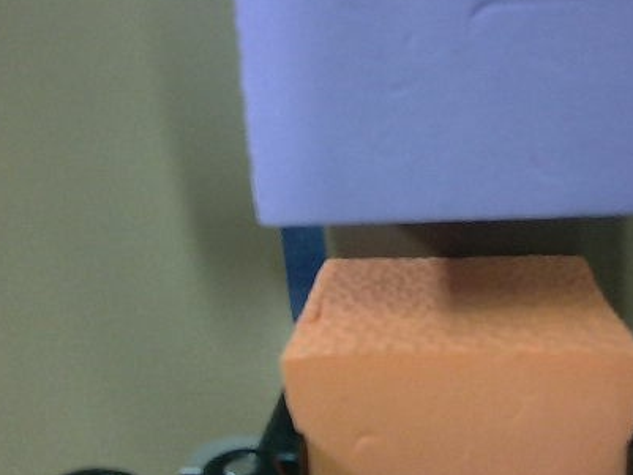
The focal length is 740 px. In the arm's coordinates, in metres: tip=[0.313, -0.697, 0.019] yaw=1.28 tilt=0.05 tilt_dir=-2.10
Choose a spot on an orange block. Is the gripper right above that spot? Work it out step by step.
Orange block: at (466, 390)
Where the gripper would land: (452, 393)
Gap right in the picture ≈ 0.002 m
Gap up in the picture ≈ 0.016 m
Picture right, in the arm's axes = (cos(yaw), sin(yaw)) = (cos(1.28), sin(1.28)) = (0.287, 0.958)
Picture up, in the arm's axes = (-sin(yaw), cos(yaw)) = (-0.958, 0.287)
Move = gap right × picture right + gap up × picture up = 0.002 × (0.287, 0.958) + 0.016 × (-0.958, 0.287) = (-0.015, 0.007) m
Goal = tip + move = (0.313, -0.697) + (-0.015, 0.007) = (0.298, -0.690) m
Length of the move = √((-0.015)² + 0.007²) = 0.017 m
Lined up (within 0.02 m)? 0.017 < 0.02, so yes
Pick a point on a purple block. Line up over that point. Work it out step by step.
Purple block: at (455, 2)
Where the gripper would land: (452, 393)
Gap right in the picture ≈ 0.001 m
Gap up in the picture ≈ 0.077 m
Picture right, in the arm's axes = (cos(yaw), sin(yaw)) = (cos(1.28), sin(1.28)) = (0.287, 0.958)
Picture up, in the arm's axes = (-sin(yaw), cos(yaw)) = (-0.958, 0.287)
Move = gap right × picture right + gap up × picture up = 0.001 × (0.287, 0.958) + 0.077 × (-0.958, 0.287) = (-0.073, 0.023) m
Goal = tip + move = (0.313, -0.697) + (-0.073, 0.023) = (0.240, -0.674) m
Length of the move = √((-0.073)² + 0.023²) = 0.077 m
Already lined up (within 0.02 m)? 0.077 ≥ 0.02, so no
